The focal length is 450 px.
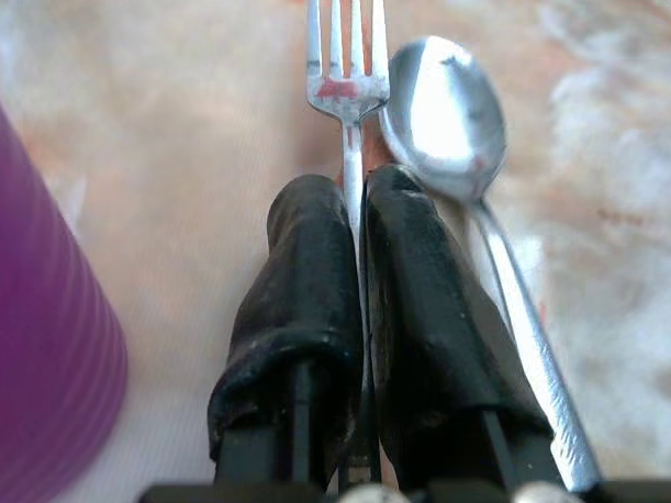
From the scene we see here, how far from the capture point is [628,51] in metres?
0.202

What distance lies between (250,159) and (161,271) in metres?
0.048

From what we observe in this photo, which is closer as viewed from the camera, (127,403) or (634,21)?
(127,403)

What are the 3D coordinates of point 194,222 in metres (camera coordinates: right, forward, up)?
(-0.042, 0.132, 0.009)

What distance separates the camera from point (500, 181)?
0.147 metres

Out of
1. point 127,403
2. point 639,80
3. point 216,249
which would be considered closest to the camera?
point 127,403

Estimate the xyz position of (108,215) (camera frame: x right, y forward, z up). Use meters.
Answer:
(-0.069, 0.132, 0.011)

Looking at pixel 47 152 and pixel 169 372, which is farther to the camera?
pixel 47 152

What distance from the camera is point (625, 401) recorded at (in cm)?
10.8

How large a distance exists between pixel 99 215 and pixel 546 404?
0.442 ft

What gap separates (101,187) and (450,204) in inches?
4.41

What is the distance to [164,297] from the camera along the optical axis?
11.8 centimetres

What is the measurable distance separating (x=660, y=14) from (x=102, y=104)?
0.271 m

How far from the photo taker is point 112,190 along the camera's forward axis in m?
0.138

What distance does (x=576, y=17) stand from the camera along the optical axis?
0.219 metres

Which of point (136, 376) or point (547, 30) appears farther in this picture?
point (547, 30)

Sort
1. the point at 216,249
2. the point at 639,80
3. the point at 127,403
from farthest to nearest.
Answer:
the point at 639,80 > the point at 216,249 > the point at 127,403

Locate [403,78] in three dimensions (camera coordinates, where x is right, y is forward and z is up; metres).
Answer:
(0.021, 0.135, 0.054)

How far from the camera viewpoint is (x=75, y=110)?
0.529ft

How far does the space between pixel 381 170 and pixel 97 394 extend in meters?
0.083

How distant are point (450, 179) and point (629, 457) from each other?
0.085 m

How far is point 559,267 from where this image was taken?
130 mm

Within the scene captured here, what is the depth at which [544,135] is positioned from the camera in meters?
0.164
